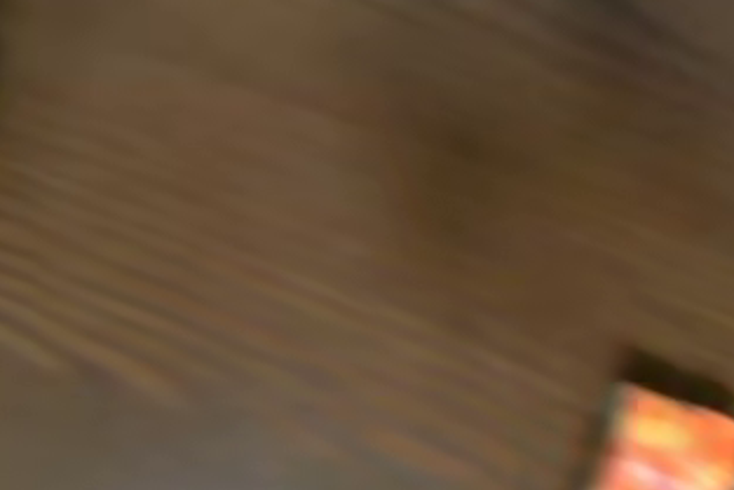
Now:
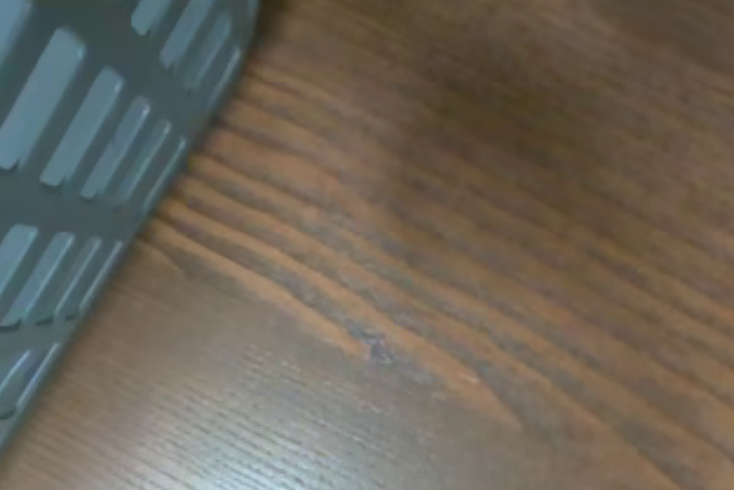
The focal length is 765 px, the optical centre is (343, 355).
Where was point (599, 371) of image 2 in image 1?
[261, 360]
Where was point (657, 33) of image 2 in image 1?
[275, 97]
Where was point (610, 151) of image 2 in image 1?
[250, 188]
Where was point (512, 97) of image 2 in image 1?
[170, 156]
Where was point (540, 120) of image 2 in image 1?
[194, 171]
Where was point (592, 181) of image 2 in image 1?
[238, 213]
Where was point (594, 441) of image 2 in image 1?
[264, 417]
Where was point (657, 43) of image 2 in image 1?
[276, 104]
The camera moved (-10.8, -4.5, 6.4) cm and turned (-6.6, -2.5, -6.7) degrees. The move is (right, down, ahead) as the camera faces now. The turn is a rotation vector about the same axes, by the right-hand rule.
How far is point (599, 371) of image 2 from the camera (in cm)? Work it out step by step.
Match in image 1: (261, 360)
Lens distortion: small
Without the rotation = (261, 360) rotated by (6.6, 2.5, 6.7) degrees = (299, 264)
Disparity in x = 299 - 599 = -300 px
Pixels from centre = 299 - 343 = -44 px
Depth = (focal length * move right - pixels from centre * move ahead) / disparity = (765 * (-10.8) - (-44) * 6.4) / (-300) = (-8262 - (-281.6)) / (-300) = -7980.4 / (-300) = 26.6 cm
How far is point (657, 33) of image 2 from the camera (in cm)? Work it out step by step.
Match in image 1: (275, 97)
Lens distortion: small
Without the rotation = (275, 97) rotated by (6.6, 2.5, 6.7) degrees = (343, -9)
Disparity in x = 343 - 657 = -314 px
Pixels from centre = 343 - 343 = 0 px
Depth = (focal length * move right - pixels from centre * move ahead) / disparity = (765 * (-10.8) - 0 * 6.4) / (-314) = (-8262 - 0) / (-314) = -8262 / (-314) = 26.3 cm
